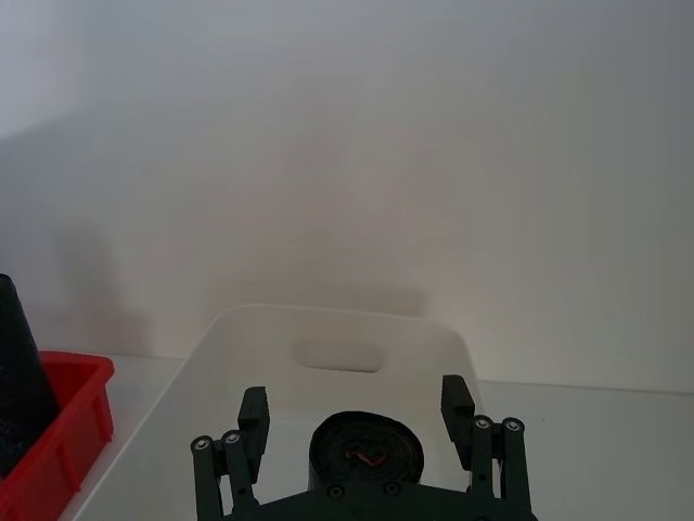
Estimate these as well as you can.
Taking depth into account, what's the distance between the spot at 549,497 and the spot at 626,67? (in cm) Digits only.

33.2

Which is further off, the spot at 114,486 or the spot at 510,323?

spot at 510,323

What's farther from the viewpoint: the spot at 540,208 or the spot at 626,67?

spot at 540,208

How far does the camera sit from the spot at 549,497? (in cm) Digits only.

33.2

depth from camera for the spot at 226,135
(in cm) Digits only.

36.0

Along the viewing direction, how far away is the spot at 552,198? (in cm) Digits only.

36.2

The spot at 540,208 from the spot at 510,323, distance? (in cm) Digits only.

12.2

